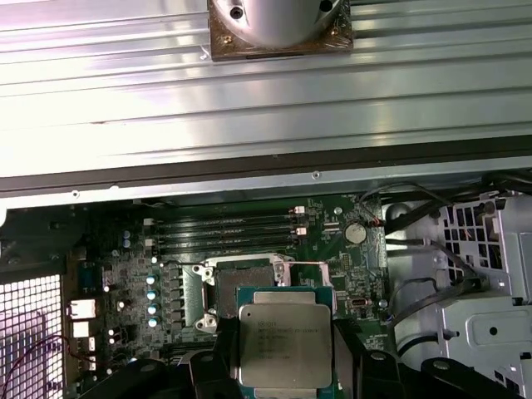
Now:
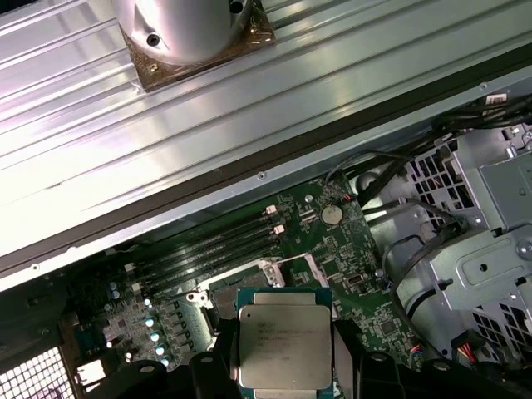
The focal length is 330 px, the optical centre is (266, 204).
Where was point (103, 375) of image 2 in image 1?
[93, 315]
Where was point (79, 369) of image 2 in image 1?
[72, 302]
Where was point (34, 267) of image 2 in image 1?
[74, 193]
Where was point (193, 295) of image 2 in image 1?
[199, 267]
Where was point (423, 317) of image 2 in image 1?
[413, 360]
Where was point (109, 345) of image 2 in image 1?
[106, 289]
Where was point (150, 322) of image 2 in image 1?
[151, 280]
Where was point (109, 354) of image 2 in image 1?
[103, 298]
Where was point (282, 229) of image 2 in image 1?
[304, 232]
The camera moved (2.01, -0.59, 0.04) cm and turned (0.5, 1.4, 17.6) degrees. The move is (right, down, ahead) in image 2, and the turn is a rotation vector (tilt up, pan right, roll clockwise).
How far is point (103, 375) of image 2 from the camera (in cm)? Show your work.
Match in image 1: (93, 315)
Lens distortion: small
Corrected for the turn = (93, 315) rotated by (-0.5, -1.4, -17.6) degrees = (125, 369)
Parallax in x = 125 - 103 = 22 px
Pixels from centre = 125 - 266 = -141 px
Depth = (focal length · move right - pixels from centre · move ahead) / parallax = (330 · 2.01 - (-141) · 0.04) / 22 = (663.3 - (-5.64)) / 22 = 668.94 / 22 = 30.4 cm
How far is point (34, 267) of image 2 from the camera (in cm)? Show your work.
Match in image 1: (74, 193)
Lens distortion: small
Corrected for the turn = (74, 193) rotated by (-0.5, -1.4, -17.6) degrees = (69, 256)
Parallax in x = 69 - 34 = 35 px
Pixels from centre = 69 - 266 = -197 px
Depth = (focal length · move right - pixels from centre · move ahead) / parallax = (330 · 2.01 - (-197) · 0.04) / 35 = (663.3 - (-7.88)) / 35 = 671.18 / 35 = 19.2 cm
